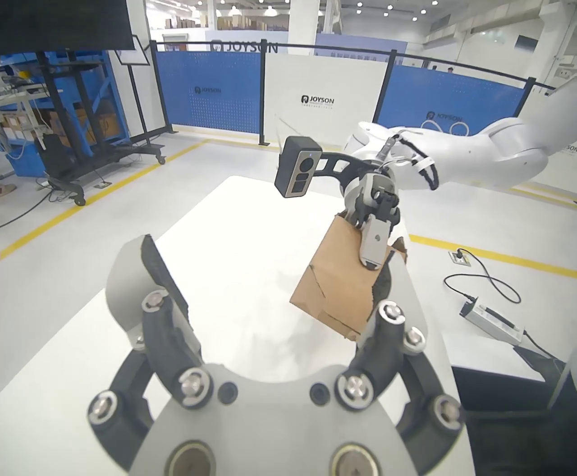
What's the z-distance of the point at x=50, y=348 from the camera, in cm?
28.1 centimeters.

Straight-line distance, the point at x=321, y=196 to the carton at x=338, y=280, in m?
0.577 meters.

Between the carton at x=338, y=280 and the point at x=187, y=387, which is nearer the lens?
The point at x=187, y=387.

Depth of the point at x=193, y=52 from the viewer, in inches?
102.0 inches.

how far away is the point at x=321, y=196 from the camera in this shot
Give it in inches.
28.3 inches.

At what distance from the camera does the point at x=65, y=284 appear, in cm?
109.0 centimeters.

